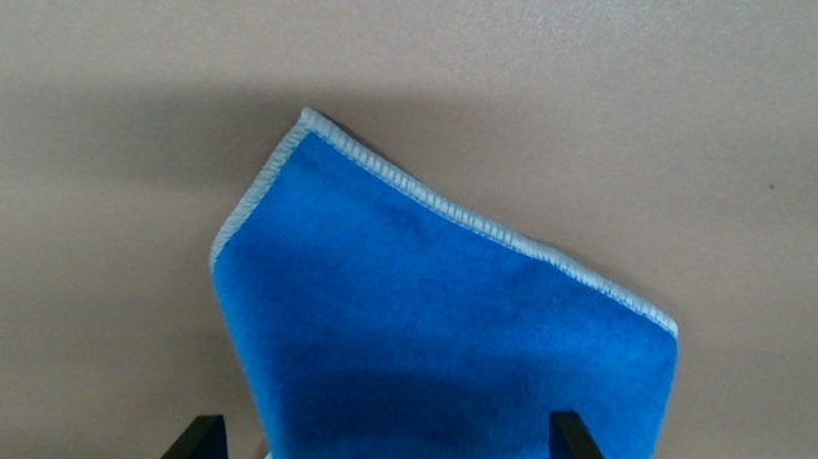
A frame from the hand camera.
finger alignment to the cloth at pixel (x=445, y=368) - 18 mm to the right and 5 mm up
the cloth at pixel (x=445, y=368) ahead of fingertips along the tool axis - 29 mm
